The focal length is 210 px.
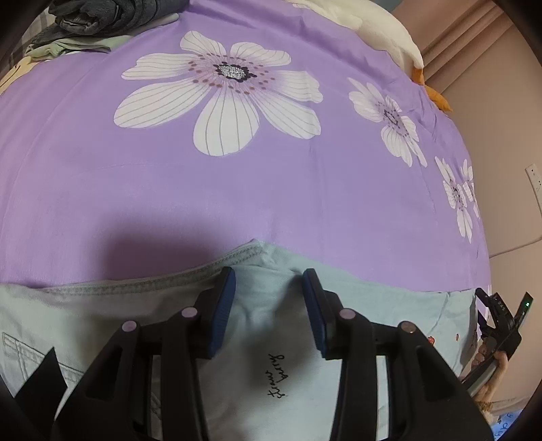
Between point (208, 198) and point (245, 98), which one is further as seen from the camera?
point (245, 98)

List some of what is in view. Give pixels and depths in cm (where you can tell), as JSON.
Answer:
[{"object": "white plush duck", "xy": [382, 30]}, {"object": "purple bedspread", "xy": [271, 189], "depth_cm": 15.1}, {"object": "pale blue pants", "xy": [372, 305], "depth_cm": 14.9}]

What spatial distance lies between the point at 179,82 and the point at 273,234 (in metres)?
0.172

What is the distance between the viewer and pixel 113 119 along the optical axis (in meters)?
0.116

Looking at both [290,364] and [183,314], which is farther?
[290,364]

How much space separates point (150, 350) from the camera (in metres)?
0.061

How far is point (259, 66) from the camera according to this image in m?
0.216

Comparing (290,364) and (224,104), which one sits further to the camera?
(224,104)

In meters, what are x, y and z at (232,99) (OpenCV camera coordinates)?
(-0.037, -0.116, 0.171)

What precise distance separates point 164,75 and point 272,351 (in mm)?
254

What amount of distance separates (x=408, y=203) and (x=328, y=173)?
5.65 inches

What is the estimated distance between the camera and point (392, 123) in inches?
12.83

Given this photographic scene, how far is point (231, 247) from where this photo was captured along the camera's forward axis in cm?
12.4

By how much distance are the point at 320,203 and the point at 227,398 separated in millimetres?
157

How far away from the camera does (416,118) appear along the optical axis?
0.425 metres

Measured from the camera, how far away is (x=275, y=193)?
0.497 ft

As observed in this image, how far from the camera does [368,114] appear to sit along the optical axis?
29.0cm

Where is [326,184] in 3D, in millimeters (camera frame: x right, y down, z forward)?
(48, -34, 177)
